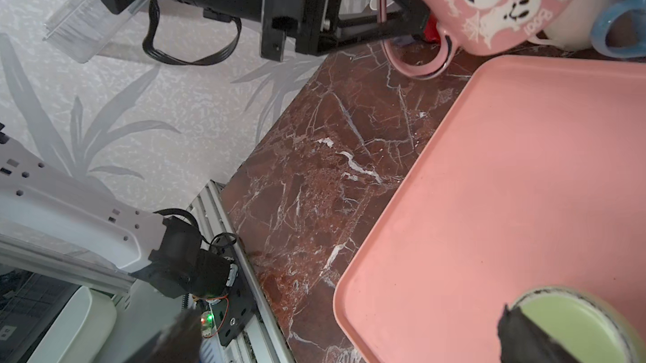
Query: Of the two upright gridlines in a rule-of-thirds overlay, which one, right or left, is more distant from the white mug at (569,30)?
1. right 2. left
Result: 2
Query: Which way should the white mug at (569,30) slide to reach the nearer side edge of the photo, left or right?
1. left 2. right
Result: 2
